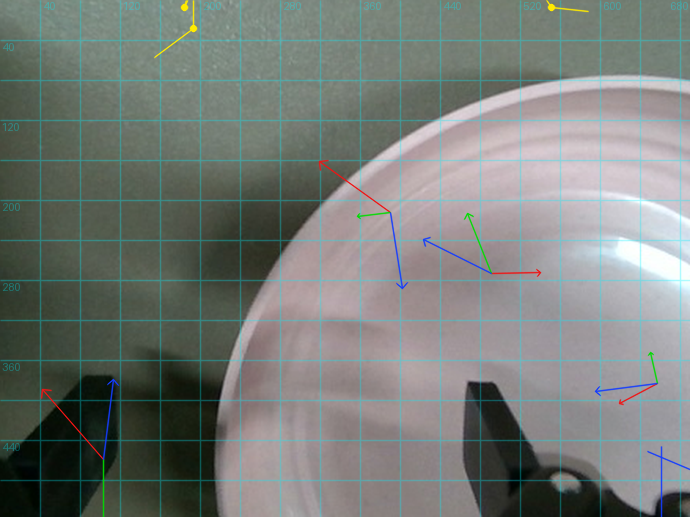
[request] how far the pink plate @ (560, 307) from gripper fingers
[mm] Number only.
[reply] 81
